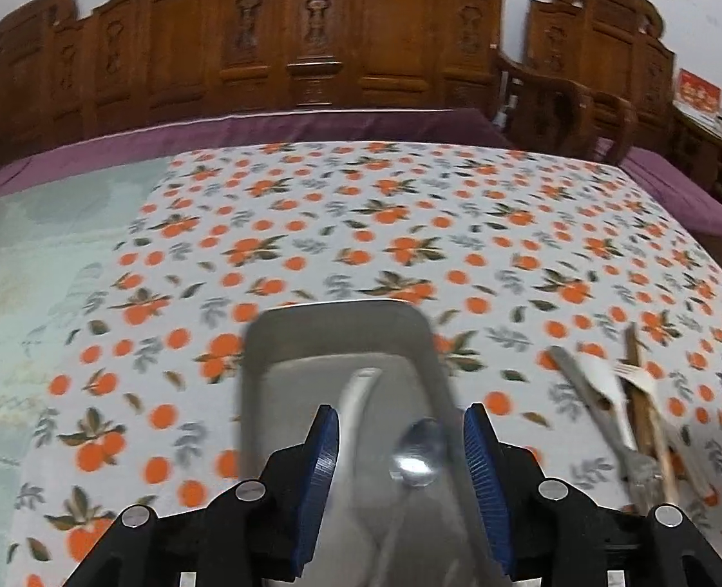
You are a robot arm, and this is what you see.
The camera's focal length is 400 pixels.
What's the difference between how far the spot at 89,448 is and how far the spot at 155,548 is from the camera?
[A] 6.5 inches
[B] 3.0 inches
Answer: A
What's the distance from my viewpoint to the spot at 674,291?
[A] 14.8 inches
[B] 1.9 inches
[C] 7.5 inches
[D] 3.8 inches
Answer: A
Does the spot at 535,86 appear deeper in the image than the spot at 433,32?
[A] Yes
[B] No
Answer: B
